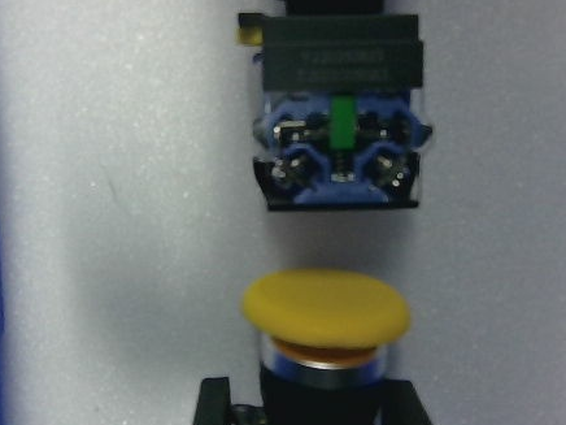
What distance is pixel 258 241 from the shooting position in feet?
0.517

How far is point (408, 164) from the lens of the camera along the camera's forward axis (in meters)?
0.128

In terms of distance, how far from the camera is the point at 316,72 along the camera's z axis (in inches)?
4.69

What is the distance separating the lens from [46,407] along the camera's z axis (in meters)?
0.163

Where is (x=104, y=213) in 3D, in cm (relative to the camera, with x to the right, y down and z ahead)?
(-4.6, 0.0, 15.5)

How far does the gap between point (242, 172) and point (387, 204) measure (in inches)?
1.69

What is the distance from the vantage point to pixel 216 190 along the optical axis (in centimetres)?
15.5

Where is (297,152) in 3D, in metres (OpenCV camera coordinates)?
(0.003, -0.012, 0.125)

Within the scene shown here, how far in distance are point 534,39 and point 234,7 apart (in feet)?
0.245

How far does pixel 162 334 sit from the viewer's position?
0.529 feet

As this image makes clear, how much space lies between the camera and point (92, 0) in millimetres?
145

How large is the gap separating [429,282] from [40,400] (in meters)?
0.109

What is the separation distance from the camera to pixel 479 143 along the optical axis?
0.155m

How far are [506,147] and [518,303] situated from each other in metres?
0.042

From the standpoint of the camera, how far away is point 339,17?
0.117 m

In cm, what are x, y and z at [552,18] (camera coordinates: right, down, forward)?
(6.6, -4.8, 14.9)

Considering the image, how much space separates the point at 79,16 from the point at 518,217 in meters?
0.122

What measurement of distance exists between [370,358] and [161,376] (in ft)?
0.202
